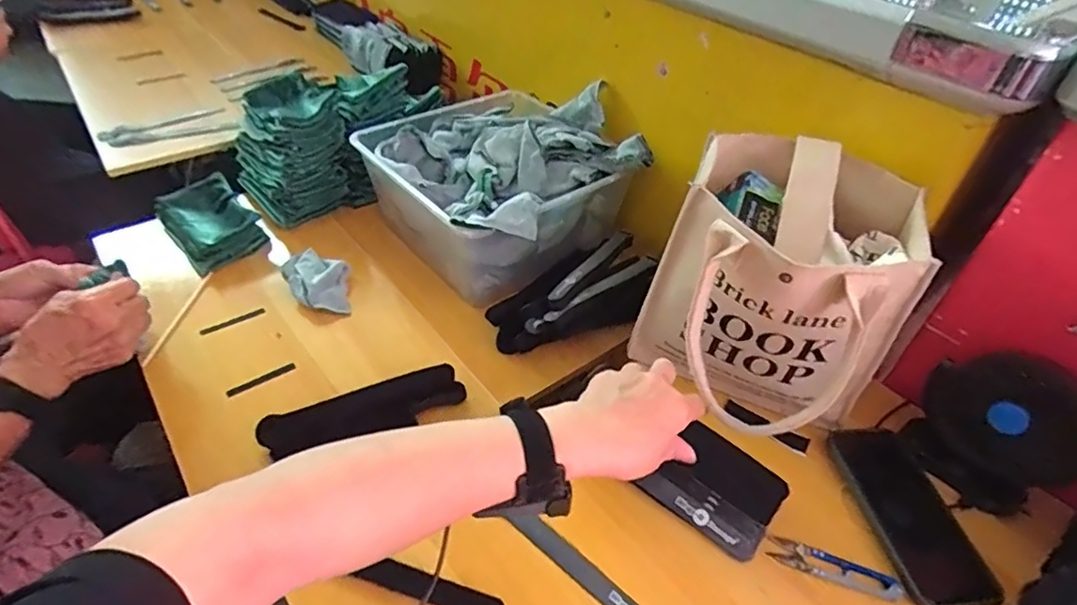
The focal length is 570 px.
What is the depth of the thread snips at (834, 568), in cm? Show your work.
Opposite edges: (769, 540), (904, 590)
True size: about 12.0 cm
Apparent size = sqrt((904 - 769)^2 + (590 - 540)^2) = 144 px
Distance from the camera = focal length * true size / apparent size = 570 * 12.0 / 144 = 47.5 cm
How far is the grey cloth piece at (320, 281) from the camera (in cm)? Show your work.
Opposite edges: (280, 269), (350, 269)
True size: about 9.1 cm
Apparent size = 350 - 280 = 70 px
Distance from the camera = focal length * true size / apparent size = 570 * 9.1 / 70 = 74.1 cm
